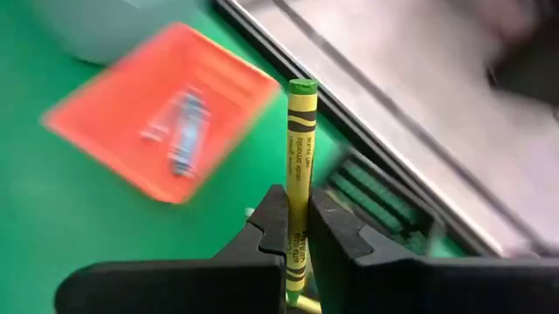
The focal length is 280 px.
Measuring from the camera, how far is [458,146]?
157.6 cm

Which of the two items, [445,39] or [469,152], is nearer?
[469,152]

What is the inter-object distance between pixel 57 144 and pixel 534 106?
2.567 metres

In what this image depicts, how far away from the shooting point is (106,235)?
0.763ft

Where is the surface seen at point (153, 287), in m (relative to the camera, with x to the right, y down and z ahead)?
(-0.015, 0.016, 0.034)

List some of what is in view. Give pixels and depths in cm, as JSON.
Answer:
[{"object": "yellow-green crayon", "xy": [300, 166], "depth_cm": 9.1}, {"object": "black tray", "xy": [383, 205], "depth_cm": 27.6}]

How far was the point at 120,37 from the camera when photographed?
0.276m

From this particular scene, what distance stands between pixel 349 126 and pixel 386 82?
5.008 ft

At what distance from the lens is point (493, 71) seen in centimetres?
191.8

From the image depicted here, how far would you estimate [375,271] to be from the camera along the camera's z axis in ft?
0.169

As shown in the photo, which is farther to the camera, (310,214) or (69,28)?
(69,28)

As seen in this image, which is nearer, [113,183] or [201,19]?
[113,183]

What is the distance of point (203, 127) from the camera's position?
0.971 ft

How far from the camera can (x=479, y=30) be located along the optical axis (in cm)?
221.9

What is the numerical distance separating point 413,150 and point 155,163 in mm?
1468

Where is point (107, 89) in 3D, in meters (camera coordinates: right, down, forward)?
(-0.142, -0.055, 0.235)

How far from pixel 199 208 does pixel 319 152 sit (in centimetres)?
14.2

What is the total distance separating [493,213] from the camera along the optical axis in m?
1.406
